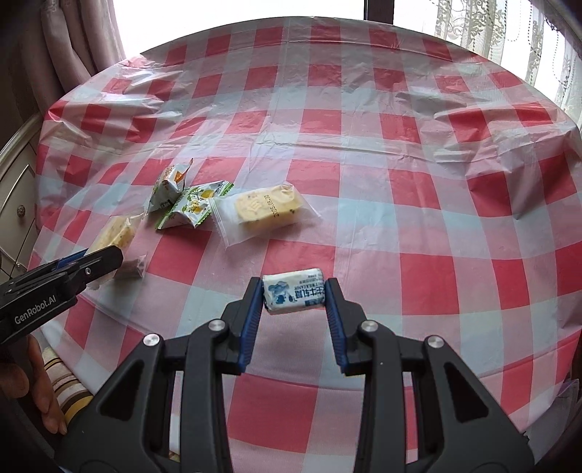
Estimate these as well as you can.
What's the camera depth reading for the spot at (382, 392)? Answer: About 47 millimeters from the camera.
What's the camera depth reading for the spot at (383, 194)? Answer: About 213 millimeters from the camera.
What's the camera depth reading for the spot at (382, 276)? Answer: About 164 millimeters from the camera.
What's the camera depth reading for the spot at (436, 366)? Answer: About 52 millimeters from the camera.
What's the camera depth reading for the spot at (414, 273)? Answer: About 163 millimeters from the camera.
